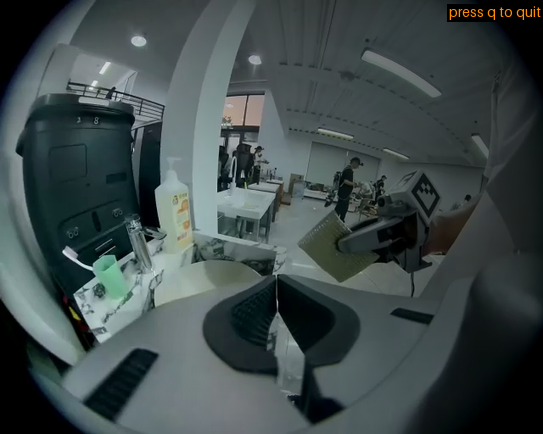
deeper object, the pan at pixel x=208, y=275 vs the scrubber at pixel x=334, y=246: The pan
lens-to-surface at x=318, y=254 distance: 8 inches
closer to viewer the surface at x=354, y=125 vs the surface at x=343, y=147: The surface at x=354, y=125
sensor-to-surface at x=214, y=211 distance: 30 inches
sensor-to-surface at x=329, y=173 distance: 177 inches
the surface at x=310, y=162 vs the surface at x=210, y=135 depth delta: 157 inches
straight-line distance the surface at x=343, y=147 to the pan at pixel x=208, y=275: 214 inches
